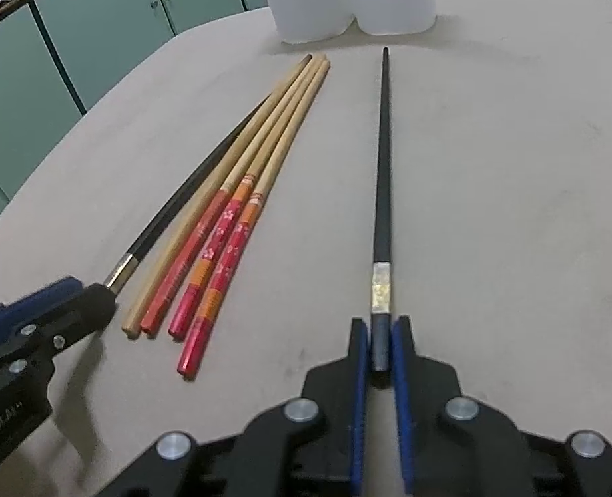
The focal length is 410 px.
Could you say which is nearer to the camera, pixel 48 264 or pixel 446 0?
pixel 48 264

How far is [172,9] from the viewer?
140.9 centimetres

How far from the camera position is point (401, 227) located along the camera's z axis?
16.1 centimetres

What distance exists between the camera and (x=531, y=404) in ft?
0.33

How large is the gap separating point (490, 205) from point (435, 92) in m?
0.10

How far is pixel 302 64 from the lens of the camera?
0.29 meters

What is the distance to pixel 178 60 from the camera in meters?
0.42

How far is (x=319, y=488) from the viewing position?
2.66 inches

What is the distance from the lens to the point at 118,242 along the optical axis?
214mm

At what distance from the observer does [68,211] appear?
260 millimetres

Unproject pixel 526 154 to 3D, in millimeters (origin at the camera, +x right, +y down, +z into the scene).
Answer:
(102, -44, 168)

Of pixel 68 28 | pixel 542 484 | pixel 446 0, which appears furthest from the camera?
pixel 68 28

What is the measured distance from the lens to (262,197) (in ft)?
0.64

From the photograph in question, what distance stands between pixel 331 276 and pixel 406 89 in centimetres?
14.2

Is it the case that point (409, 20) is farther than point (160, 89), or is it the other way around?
point (160, 89)

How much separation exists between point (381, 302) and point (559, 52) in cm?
23.6

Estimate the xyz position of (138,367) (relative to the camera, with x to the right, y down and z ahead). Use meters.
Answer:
(-0.070, 0.048, 0.153)

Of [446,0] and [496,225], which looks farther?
[446,0]

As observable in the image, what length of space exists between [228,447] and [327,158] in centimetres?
15.7

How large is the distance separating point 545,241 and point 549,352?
1.85 inches

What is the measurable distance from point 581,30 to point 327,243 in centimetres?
28.7

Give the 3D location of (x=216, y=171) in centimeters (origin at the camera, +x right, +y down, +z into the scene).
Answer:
(-5.0, -4.2, 21.9)

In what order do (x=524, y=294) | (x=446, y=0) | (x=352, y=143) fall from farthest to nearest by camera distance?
(x=446, y=0) > (x=352, y=143) > (x=524, y=294)
